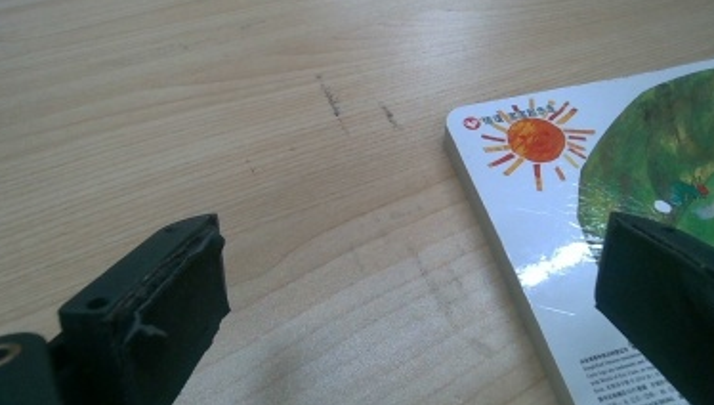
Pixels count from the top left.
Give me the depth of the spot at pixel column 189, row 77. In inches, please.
around 7.9 in

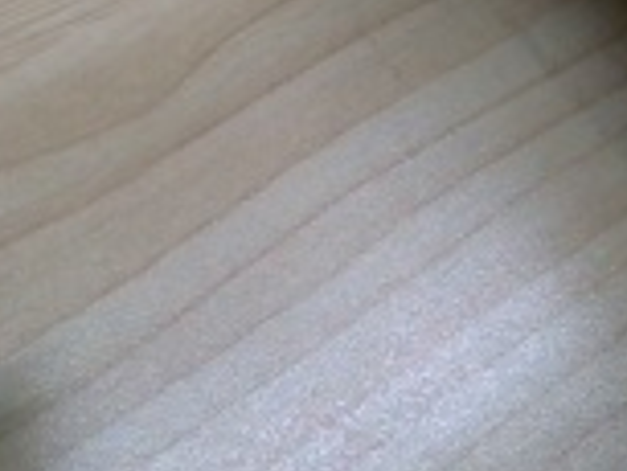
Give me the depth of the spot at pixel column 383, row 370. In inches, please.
around 4.0 in

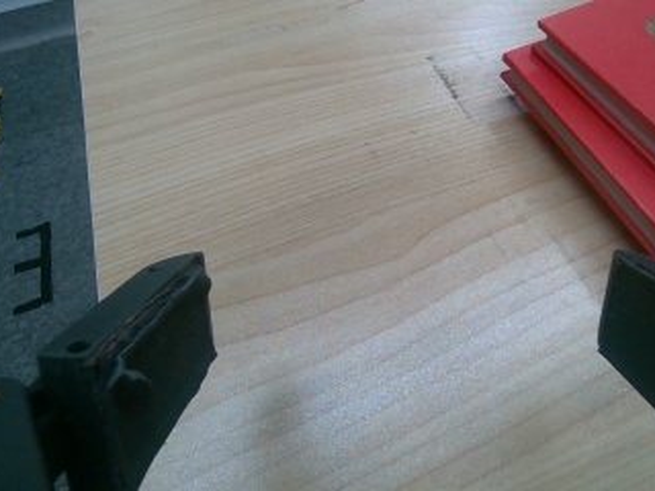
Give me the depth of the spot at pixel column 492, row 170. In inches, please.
around 6.3 in

